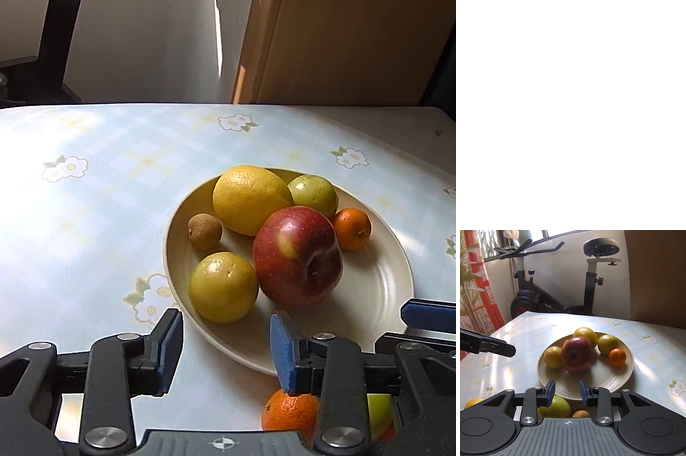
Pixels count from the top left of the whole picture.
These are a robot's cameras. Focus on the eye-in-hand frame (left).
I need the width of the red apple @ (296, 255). It measures about 5.8 centimeters.
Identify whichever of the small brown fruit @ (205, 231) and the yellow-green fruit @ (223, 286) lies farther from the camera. The small brown fruit, it's more distant.
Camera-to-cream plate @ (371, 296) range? About 30.7 centimeters from the camera.
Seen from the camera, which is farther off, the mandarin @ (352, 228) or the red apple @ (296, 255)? The mandarin sits farther back.
